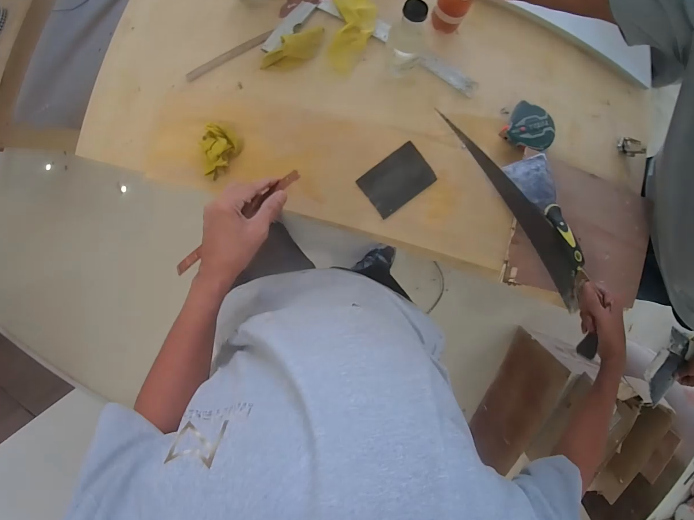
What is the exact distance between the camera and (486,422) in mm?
1453

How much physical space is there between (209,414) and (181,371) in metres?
0.141

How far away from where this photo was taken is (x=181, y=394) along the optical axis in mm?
354

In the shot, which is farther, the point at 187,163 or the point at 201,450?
the point at 187,163

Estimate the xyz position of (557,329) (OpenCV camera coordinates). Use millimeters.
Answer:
(974, 310, 1379)

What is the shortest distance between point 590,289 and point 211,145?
25.48 inches

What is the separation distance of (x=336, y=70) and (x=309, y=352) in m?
0.463

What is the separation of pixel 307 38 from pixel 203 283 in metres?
0.444

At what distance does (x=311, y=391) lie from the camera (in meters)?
0.266

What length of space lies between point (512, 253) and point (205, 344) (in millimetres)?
497

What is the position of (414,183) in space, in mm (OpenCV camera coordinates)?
(108, -122, 545)

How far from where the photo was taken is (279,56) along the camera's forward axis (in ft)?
1.726

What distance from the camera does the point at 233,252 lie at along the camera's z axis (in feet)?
1.312

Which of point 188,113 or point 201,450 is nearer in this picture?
point 201,450

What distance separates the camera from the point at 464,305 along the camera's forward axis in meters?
1.457

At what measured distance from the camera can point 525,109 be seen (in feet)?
1.692

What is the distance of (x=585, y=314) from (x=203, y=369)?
1.946ft

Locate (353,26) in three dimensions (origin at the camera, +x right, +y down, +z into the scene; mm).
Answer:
(22, -407, 516)

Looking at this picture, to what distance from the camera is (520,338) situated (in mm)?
1374

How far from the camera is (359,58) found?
1.763 feet
